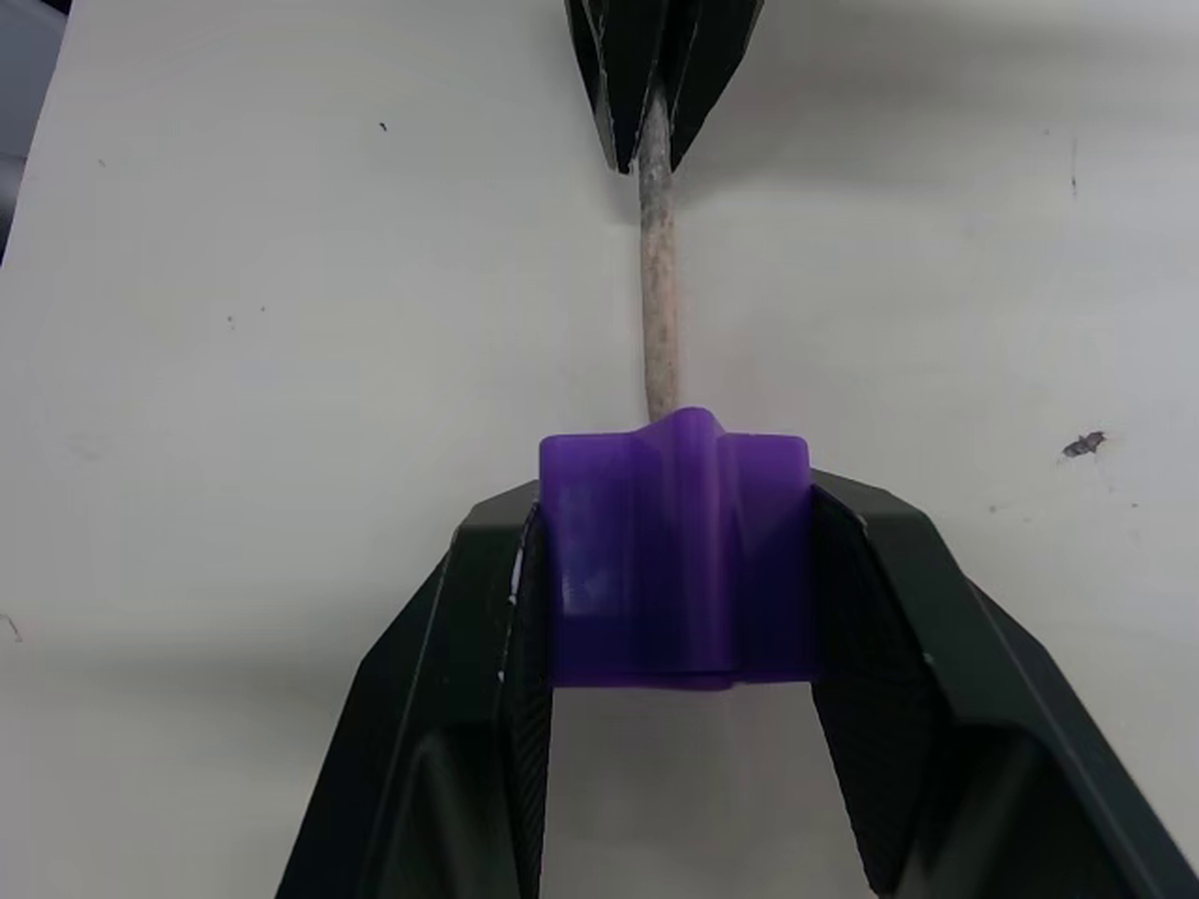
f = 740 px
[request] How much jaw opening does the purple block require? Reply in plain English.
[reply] Probably around 2.9 centimetres.
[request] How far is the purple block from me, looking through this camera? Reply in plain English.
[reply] Estimated at 7.9 centimetres.
